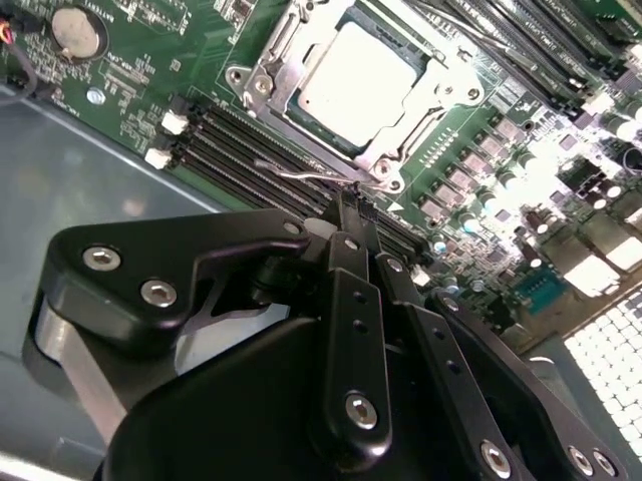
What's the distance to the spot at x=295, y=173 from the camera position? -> The camera is 20.3cm from the spot at x=295, y=173.
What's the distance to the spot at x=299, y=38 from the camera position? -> The camera is 16.6cm from the spot at x=299, y=38.
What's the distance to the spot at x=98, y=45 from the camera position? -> The camera is 17.3cm from the spot at x=98, y=45.
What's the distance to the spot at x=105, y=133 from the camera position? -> The camera is 20.0cm from the spot at x=105, y=133.
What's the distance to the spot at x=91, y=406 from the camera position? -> The camera is 6.7cm from the spot at x=91, y=406.
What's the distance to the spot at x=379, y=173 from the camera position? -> The camera is 19.7cm from the spot at x=379, y=173.
